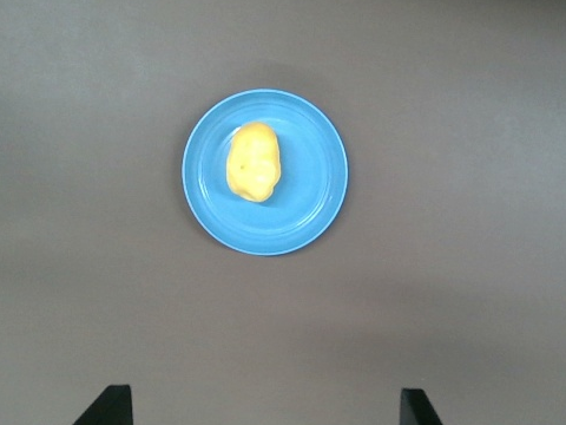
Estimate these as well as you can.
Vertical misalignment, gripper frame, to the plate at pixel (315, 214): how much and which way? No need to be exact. Just 35 mm up.
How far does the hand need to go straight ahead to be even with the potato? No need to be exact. Still 362 mm.
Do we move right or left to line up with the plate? Confirmed: right.
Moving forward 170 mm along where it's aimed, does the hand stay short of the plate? yep
